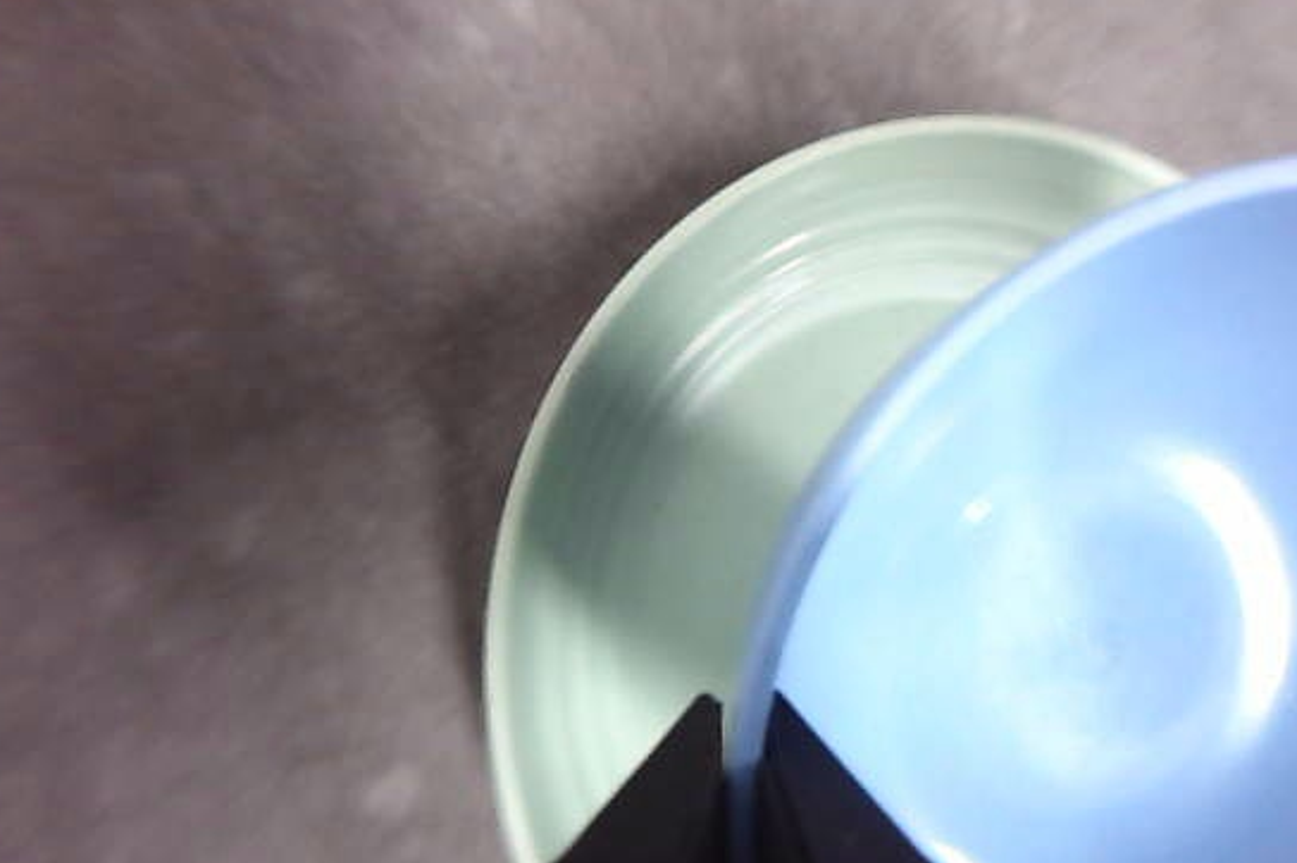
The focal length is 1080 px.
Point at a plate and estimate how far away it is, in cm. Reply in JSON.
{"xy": [702, 394], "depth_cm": 21.2}
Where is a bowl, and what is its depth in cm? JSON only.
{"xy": [1124, 601], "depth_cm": 16.3}
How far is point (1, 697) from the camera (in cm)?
17.6
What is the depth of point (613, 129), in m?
0.219
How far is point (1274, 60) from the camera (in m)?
0.275
